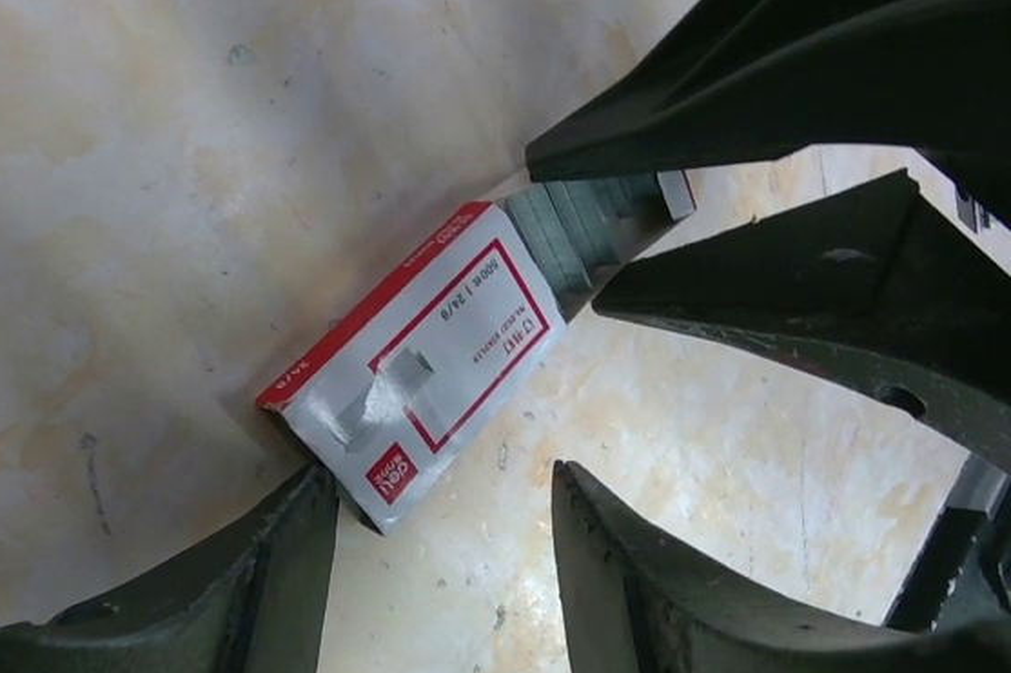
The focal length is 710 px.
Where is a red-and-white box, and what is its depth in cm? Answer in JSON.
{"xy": [403, 383], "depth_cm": 14.8}
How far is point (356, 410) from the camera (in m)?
0.142
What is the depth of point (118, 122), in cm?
12.5
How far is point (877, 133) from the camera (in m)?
0.101
